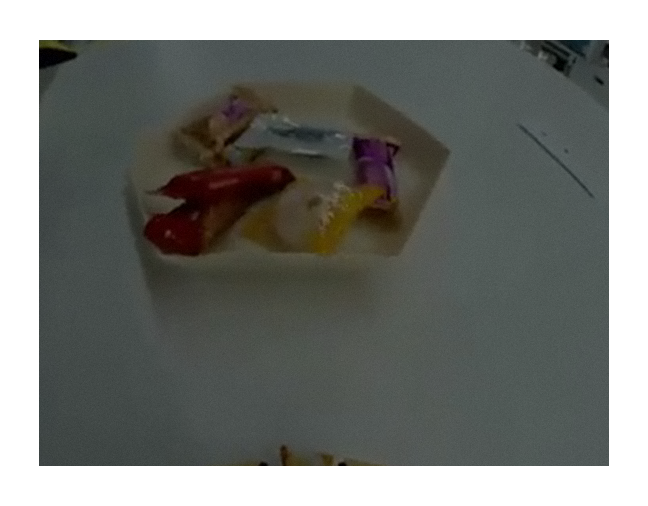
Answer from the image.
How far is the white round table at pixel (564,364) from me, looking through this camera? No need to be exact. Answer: 16 centimetres
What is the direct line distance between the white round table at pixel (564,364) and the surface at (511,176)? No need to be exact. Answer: 18 centimetres
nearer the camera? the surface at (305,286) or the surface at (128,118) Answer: the surface at (305,286)
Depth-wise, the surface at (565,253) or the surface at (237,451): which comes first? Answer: the surface at (237,451)
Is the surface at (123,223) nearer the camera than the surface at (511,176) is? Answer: yes
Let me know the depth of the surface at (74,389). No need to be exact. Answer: 14 centimetres
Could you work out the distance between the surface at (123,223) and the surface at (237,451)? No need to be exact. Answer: 17 centimetres
